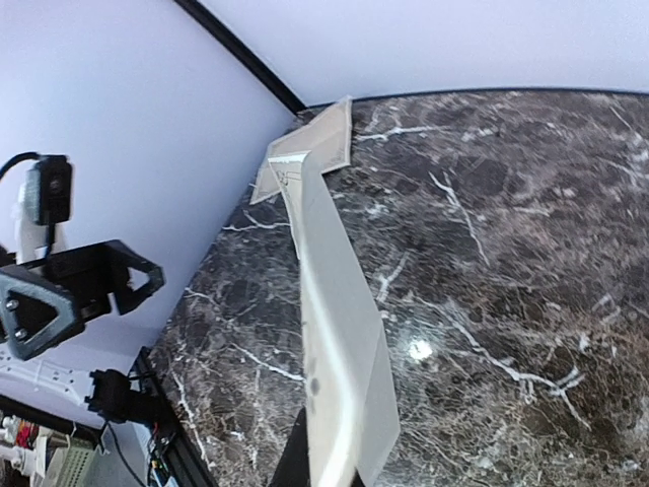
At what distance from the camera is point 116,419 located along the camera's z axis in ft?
1.596

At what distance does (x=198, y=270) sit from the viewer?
0.748 metres

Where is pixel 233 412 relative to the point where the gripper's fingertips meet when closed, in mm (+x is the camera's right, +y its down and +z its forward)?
(-119, 194, 366)

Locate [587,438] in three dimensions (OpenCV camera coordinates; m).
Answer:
(0.223, 0.159, 0.192)

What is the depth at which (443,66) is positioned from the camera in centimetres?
50.2

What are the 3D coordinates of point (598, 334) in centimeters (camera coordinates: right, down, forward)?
(25.0, 7.9, 22.9)

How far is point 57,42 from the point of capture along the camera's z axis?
489 mm

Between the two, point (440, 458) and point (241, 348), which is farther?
point (241, 348)

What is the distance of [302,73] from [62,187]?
645 millimetres

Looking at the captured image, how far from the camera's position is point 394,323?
37.8cm

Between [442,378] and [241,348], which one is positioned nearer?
[442,378]

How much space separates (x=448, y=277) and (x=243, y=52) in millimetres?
697

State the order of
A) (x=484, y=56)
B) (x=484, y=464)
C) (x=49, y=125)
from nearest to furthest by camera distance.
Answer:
(x=484, y=464)
(x=484, y=56)
(x=49, y=125)

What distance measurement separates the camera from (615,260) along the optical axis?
244mm

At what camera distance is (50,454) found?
57.6 cm

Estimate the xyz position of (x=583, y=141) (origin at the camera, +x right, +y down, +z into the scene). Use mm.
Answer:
(319, -122, 316)

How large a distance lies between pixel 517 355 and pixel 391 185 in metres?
0.298

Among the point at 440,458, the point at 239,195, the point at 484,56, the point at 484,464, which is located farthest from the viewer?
the point at 239,195

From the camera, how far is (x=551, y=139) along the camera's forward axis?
34.9 centimetres

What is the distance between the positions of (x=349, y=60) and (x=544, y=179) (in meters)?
0.446

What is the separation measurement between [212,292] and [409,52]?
574 mm

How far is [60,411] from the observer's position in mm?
631

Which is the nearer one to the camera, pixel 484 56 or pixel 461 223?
pixel 461 223

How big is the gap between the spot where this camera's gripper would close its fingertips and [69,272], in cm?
24.1

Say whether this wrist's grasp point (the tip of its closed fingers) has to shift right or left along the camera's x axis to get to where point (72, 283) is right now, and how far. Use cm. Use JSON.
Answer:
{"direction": "left", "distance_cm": 19.9}

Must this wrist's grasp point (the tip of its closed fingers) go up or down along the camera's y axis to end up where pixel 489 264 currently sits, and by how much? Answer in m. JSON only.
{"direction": "up", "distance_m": 0.031}

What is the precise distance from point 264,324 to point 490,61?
1.756ft
